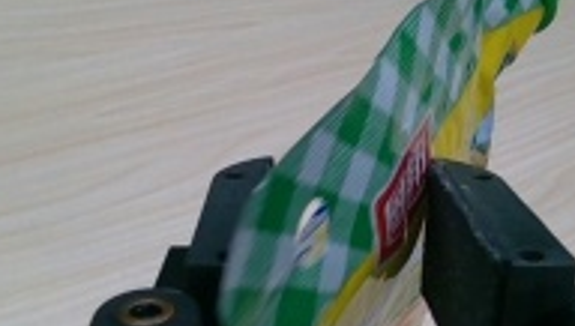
(1) The spot at (46, 276) — depth? [m]
Solution: 0.290
(2) distance camera the spot at (244, 49)
[m]
Solution: 0.458
(3) What depth would a depth sensor at the camera report for the spot at (486, 282)? [m]
Solution: 0.082
(4) I'd like the distance from the camera to the spot at (564, 288). [m]
Solution: 0.078
(5) how far between the spot at (115, 249) and the spot at (244, 49)
[m]
Solution: 0.198
